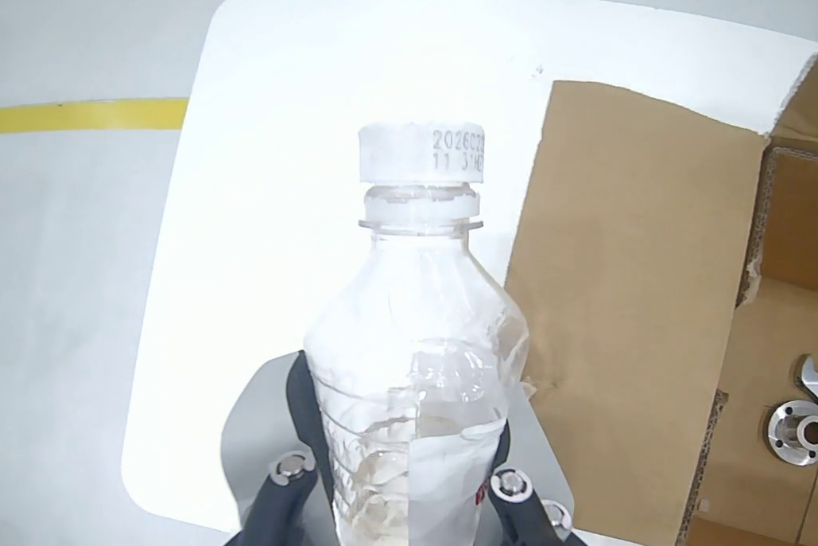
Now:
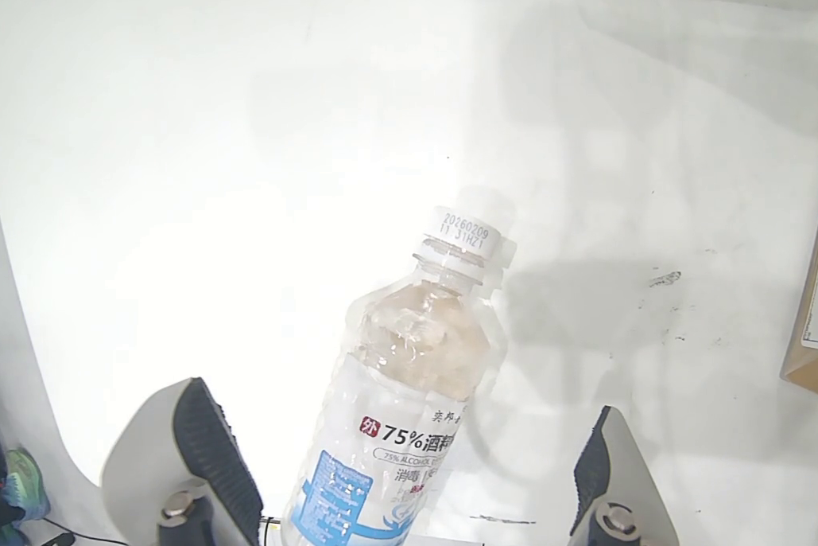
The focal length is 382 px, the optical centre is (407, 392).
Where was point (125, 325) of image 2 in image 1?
[226, 393]
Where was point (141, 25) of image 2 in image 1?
[307, 238]
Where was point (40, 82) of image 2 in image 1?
[221, 233]
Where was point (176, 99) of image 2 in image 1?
[317, 283]
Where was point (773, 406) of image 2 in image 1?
hidden
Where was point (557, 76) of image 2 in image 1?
hidden
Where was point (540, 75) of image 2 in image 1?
hidden
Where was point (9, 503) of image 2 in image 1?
out of view
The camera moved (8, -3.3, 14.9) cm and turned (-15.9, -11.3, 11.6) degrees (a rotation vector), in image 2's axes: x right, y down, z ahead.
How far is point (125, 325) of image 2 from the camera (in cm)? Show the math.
In image 1: (226, 393)
Lens distortion: too large to triangulate
Depth by eye ≈ 25.3 cm
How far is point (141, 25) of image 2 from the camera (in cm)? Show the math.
In image 1: (307, 238)
Lens distortion: too large to triangulate
Depth by eye ≈ 19.1 cm
